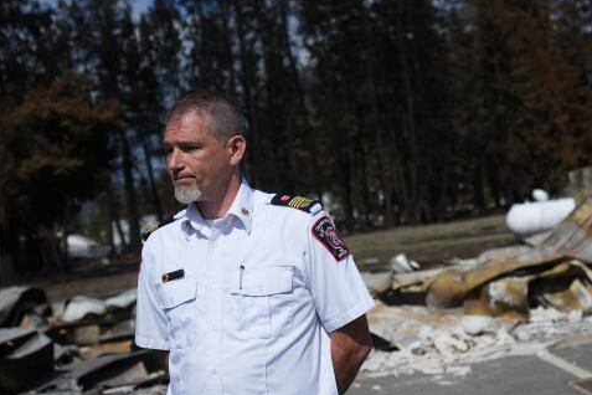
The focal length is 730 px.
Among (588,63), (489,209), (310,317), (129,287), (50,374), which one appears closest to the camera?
(310,317)

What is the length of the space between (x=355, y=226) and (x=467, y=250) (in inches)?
1236

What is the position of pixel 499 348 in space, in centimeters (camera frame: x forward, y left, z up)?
(799, -226, -167)

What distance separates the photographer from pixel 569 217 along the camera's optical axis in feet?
34.0

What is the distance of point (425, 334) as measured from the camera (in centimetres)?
858

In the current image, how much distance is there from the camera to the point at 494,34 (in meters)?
37.9

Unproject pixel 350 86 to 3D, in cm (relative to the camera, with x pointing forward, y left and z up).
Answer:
(4501, -340, 687)

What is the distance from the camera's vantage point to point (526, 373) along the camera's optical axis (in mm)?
6824

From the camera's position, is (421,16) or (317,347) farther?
(421,16)

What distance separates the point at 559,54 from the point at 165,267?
37.6 metres

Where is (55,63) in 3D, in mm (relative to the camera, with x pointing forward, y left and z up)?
(32611, 10478, 5831)

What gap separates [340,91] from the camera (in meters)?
46.0

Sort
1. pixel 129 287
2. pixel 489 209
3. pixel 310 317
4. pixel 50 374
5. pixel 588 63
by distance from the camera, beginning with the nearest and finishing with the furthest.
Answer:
pixel 310 317, pixel 50 374, pixel 129 287, pixel 588 63, pixel 489 209

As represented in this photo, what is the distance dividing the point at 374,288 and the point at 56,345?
4.37 m

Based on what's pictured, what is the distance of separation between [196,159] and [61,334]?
8.64 metres

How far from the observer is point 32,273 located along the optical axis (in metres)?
39.6

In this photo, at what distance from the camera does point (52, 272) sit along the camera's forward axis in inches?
1559

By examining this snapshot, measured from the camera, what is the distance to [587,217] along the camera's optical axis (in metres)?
10.2

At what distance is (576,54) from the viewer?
37.9m

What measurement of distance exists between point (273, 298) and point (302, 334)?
16cm

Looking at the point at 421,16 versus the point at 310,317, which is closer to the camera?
the point at 310,317

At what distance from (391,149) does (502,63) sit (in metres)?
9.19
